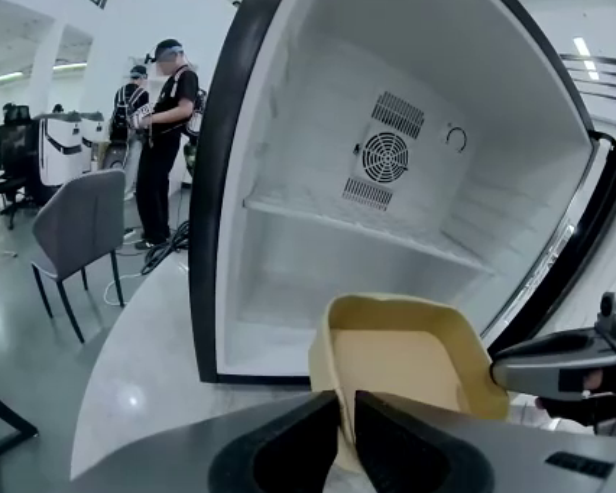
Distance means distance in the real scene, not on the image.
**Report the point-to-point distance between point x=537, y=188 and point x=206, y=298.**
42.9cm

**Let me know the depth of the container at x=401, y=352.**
15.2cm from the camera.

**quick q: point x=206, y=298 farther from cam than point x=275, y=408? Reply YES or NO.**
YES

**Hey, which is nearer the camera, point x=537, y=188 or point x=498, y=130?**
I'd say point x=537, y=188.

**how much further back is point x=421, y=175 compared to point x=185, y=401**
Looks like 14.6cm.

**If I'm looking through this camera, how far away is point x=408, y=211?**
38.6cm from the camera.

